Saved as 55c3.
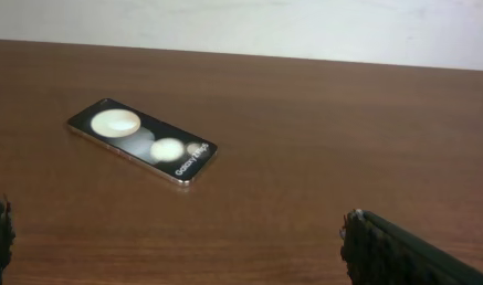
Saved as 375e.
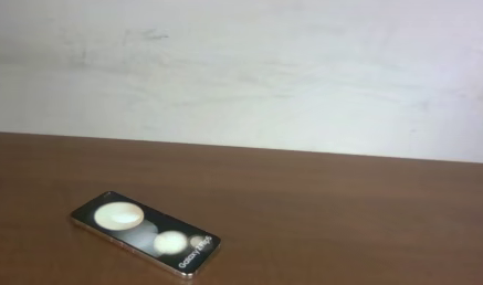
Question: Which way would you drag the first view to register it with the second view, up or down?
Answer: Down.

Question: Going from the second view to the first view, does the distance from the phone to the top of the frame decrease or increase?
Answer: Decrease.

